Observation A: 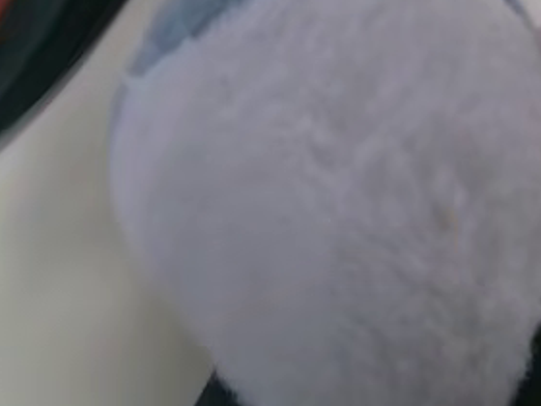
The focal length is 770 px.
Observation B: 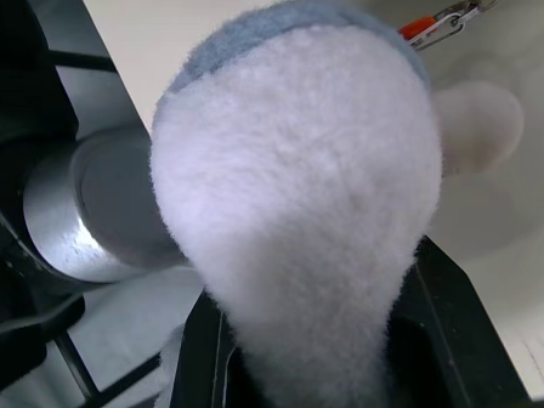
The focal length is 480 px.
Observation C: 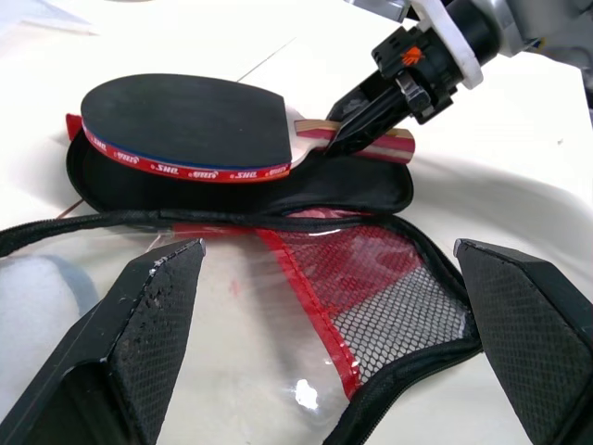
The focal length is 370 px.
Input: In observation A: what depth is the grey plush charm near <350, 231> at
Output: 5.8 centimeters
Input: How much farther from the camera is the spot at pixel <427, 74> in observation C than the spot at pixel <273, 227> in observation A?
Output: 16.4 centimeters
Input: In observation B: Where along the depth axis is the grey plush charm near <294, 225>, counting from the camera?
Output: 5.5 centimeters
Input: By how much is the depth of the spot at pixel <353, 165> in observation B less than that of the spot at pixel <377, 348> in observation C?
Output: 14.0 centimeters
